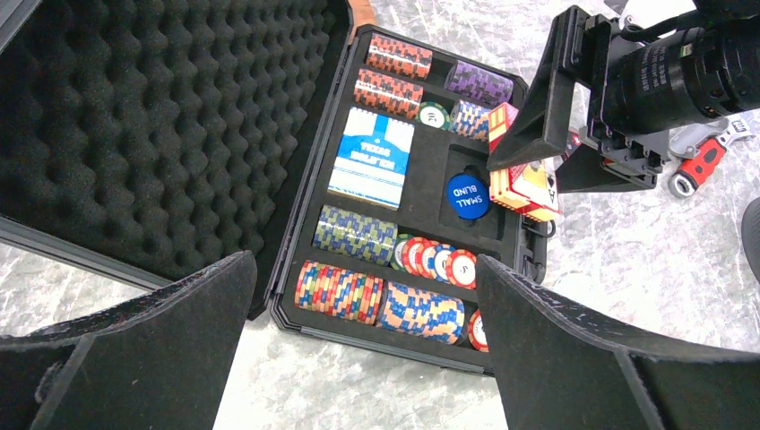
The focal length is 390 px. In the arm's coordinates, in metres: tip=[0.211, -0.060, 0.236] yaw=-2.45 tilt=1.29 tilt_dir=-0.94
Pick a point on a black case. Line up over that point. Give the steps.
Black case: at (177, 100)
Going straight down, the gripper lands at: (318, 322)
Gap right in the image ≈ -0.109 m
Gap up in the image ≈ 0.123 m
Image right, in the arm's axes = (cos(yaw), sin(yaw)) = (cos(-2.45), sin(-2.45)) = (-0.770, -0.638)
Image up, in the arm's axes = (-sin(yaw), cos(yaw)) = (0.638, -0.770)
Move = gap right × image right + gap up × image up = -0.109 × (-0.770, -0.638) + 0.123 × (0.638, -0.770) = (0.162, -0.025) m
Target = tip + move = (0.211, -0.060) + (0.162, -0.025) = (0.373, -0.085) m
Distance to move = √(0.162² + (-0.025)²) = 0.164 m
Already lined up (within 0.02 m)? 0.164 ≥ 0.02, so no
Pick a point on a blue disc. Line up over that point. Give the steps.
Blue disc: at (468, 199)
Going straight down, the gripper lands at: (318, 322)
Gap right in the image ≈ 0.143 m
Gap up in the image ≈ 0.131 m
Image right, in the arm's axes = (cos(yaw), sin(yaw)) = (cos(-2.45), sin(-2.45)) = (-0.770, -0.638)
Image up, in the arm's axes = (-sin(yaw), cos(yaw)) = (0.638, -0.770)
Move = gap right × image right + gap up × image up = 0.143 × (-0.770, -0.638) + 0.131 × (0.638, -0.770) = (-0.027, -0.192) m
Target = tip + move = (0.211, -0.060) + (-0.027, -0.192) = (0.184, -0.252) m
Distance to move = √((-0.027)² + (-0.192)²) = 0.194 m
Already lined up (within 0.02 m)? 0.194 ≥ 0.02, so no
